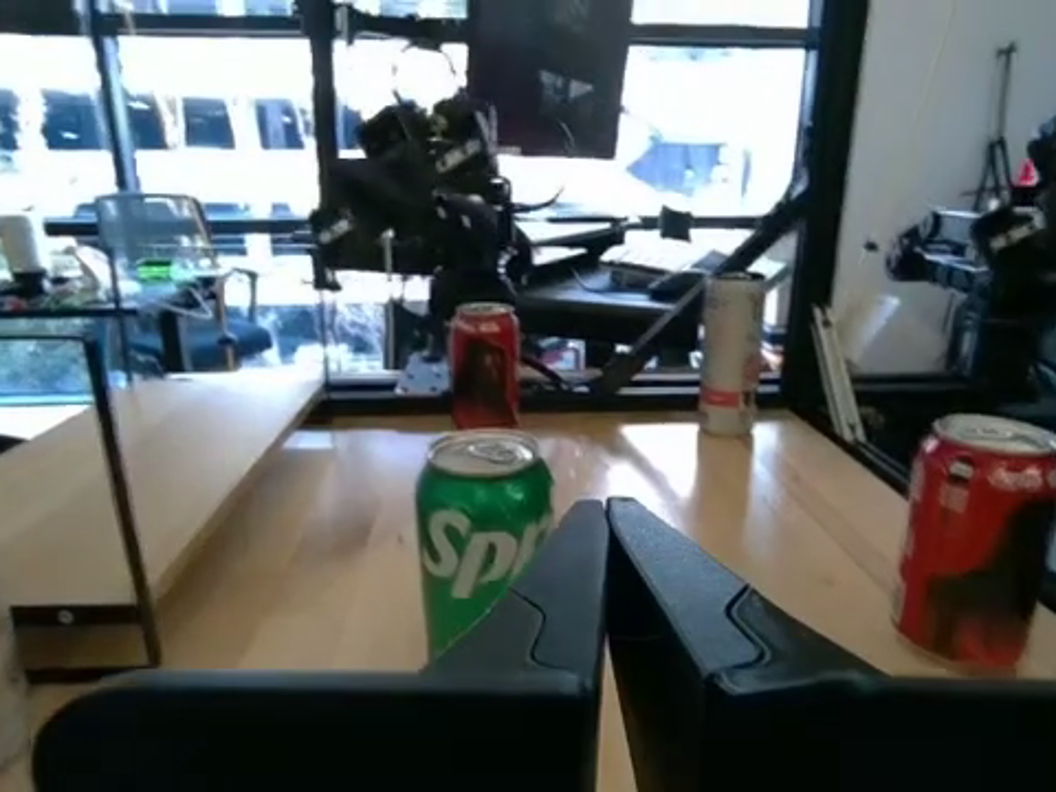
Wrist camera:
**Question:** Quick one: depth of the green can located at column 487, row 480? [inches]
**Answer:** Roughly 10.8 inches

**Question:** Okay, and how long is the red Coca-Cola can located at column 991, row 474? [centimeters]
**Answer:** Roughly 12.7 centimeters

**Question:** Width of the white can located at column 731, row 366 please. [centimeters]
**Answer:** Roughly 5.4 centimeters

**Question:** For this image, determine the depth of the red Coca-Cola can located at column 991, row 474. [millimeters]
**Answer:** Roughly 337 millimeters

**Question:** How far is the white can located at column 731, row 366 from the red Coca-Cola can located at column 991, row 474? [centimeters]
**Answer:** Roughly 35.5 centimeters

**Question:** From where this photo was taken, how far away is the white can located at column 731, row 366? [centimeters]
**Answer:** Roughly 68.4 centimeters

